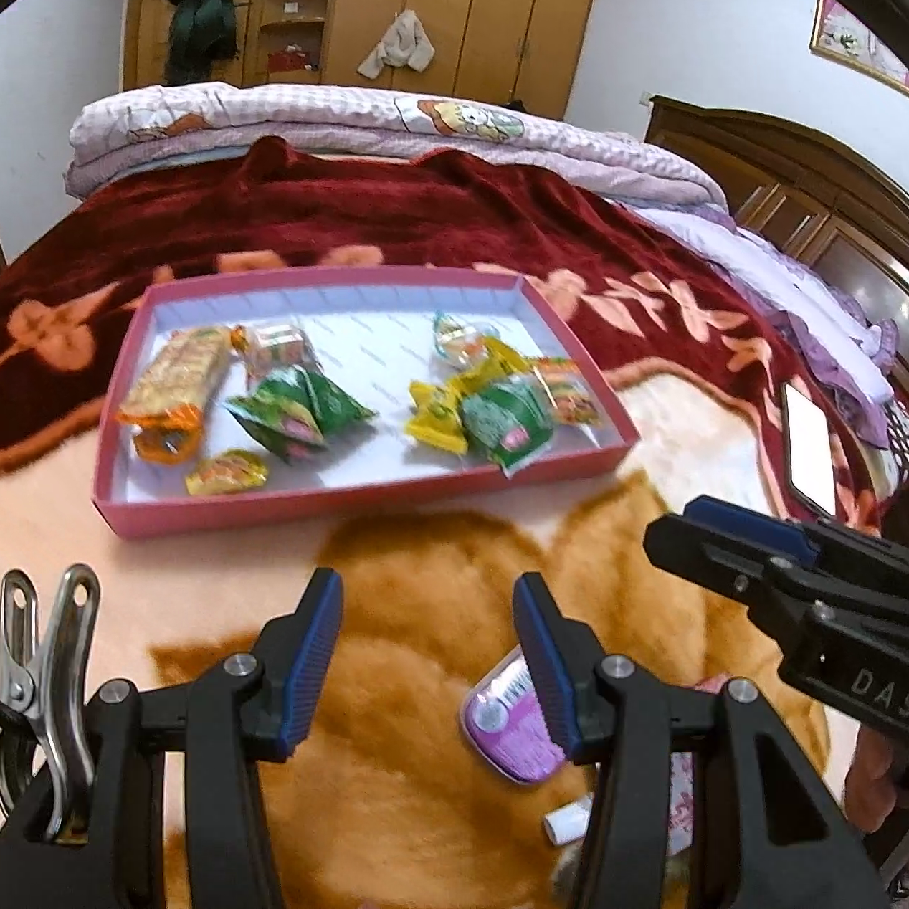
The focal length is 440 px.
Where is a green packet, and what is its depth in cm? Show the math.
Position in the image: (508, 422)
Opposite edges: (477, 443), (541, 404)
Apparent size = √((541 − 477)² + (443 − 404)²) = 75 px
Real size ≈ 3.7 cm
Distance from the camera = focal length × real size / apparent size = 440 × 3.7 / 75 = 21.7 cm
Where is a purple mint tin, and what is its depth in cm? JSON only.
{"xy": [500, 717], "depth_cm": 14.5}
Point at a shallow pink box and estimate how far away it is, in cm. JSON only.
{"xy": [365, 322], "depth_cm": 29.2}
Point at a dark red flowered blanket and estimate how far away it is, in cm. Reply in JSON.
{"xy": [353, 212], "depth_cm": 46.6}
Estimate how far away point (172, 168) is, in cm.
58.0
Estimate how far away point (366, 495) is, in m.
0.186
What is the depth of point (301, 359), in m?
0.242
